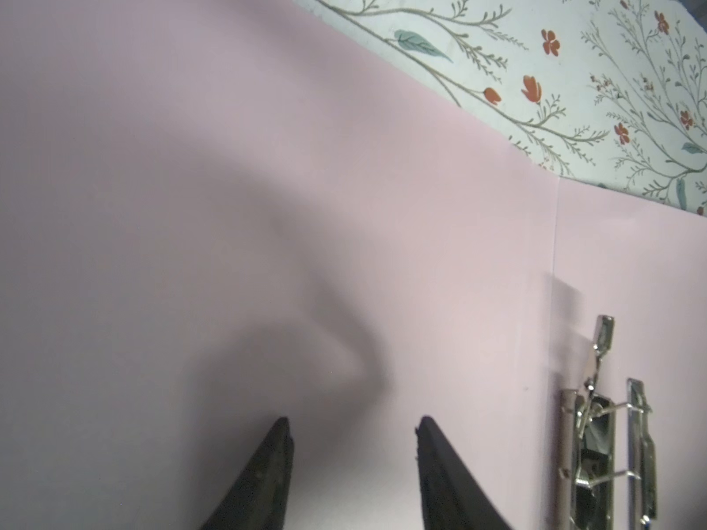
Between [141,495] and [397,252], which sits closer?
[141,495]

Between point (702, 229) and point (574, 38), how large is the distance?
0.498ft

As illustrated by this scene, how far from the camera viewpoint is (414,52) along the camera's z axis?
141 millimetres

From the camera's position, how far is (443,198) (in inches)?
5.27

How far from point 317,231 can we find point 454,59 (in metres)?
0.11

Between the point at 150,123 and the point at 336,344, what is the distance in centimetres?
9.3

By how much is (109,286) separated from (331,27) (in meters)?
0.12

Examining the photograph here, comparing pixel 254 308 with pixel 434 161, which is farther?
pixel 434 161

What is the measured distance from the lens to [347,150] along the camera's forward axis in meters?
0.12

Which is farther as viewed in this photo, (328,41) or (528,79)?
(528,79)

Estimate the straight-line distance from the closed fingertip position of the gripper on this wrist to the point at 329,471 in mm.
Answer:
19

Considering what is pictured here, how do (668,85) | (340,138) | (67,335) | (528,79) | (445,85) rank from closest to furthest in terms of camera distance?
1. (67,335)
2. (340,138)
3. (445,85)
4. (528,79)
5. (668,85)

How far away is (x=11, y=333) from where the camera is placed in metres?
0.08

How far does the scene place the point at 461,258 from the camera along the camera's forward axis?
0.434 ft

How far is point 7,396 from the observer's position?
77 mm

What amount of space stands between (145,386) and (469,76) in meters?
0.18

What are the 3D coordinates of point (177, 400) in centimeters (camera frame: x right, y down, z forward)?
(-5.3, 3.8, 9.0)

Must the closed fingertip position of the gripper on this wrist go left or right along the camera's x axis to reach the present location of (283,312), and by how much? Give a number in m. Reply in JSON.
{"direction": "left", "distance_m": 0.024}

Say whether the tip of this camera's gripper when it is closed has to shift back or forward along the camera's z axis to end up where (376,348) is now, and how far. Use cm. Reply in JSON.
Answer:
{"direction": "forward", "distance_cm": 2.0}

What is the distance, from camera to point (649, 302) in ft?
0.56

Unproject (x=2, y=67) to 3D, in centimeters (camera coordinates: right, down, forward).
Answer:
(-10.0, -5.3, 8.5)

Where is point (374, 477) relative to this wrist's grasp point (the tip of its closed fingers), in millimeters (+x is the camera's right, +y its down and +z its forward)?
(8, 20, 13)

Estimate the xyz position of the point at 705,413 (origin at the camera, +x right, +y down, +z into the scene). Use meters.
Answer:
(0.206, 0.081, 0.174)

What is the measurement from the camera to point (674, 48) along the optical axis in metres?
0.24

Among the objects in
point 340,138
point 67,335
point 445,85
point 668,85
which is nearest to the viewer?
point 67,335

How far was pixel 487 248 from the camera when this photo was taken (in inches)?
5.45

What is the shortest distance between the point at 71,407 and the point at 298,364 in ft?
0.20
